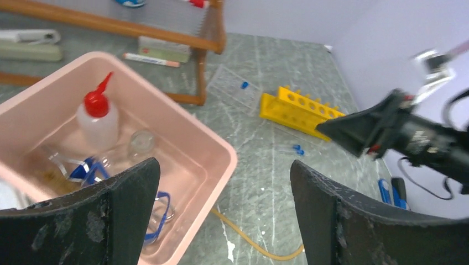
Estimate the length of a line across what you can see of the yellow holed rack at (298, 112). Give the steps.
Actual span ≈ 10.4 cm
Edge pixels: (294, 129), (307, 94)
Span in the image = √((307 − 294)² + (129 − 94)²) = 37 px
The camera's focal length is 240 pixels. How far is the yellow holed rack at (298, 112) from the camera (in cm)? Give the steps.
Distance = focal length × actual span / span in the image = 240 × 10.4 / 37 = 67.5 cm
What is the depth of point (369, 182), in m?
0.711
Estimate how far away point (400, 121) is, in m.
0.302
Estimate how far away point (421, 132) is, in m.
0.299
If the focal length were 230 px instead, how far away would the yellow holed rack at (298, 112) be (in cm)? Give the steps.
Distance = focal length × actual span / span in the image = 230 × 10.4 / 37 = 64.6 cm
